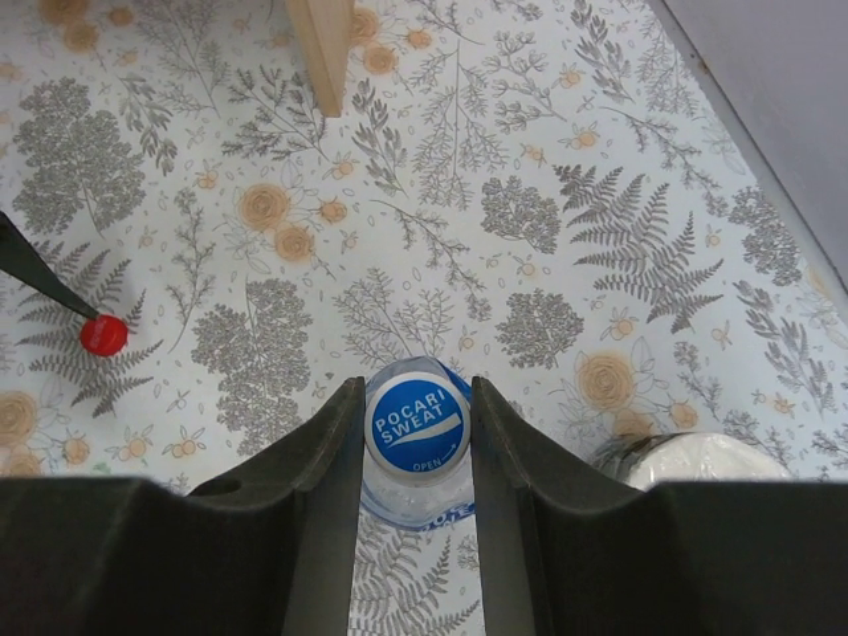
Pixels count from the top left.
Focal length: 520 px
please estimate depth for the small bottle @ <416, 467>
12.5 centimeters
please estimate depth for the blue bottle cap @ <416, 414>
12.6 centimeters
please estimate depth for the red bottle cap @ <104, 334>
37.1 centimeters
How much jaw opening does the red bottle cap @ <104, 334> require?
3.2 centimeters
